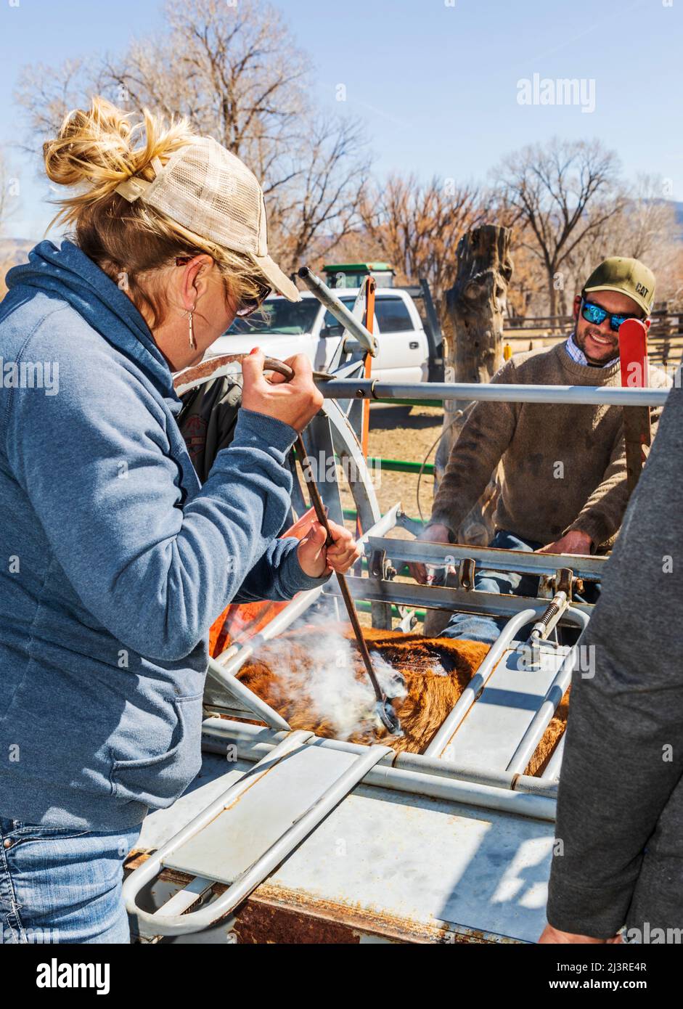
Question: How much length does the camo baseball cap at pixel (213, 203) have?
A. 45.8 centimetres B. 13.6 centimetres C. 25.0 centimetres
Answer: C

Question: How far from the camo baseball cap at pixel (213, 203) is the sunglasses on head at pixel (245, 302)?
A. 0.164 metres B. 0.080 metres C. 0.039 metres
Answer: A

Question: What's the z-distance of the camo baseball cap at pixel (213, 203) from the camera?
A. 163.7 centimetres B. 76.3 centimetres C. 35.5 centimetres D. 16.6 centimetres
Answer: A

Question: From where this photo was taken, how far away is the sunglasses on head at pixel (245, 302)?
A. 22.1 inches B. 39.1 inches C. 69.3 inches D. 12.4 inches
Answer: C

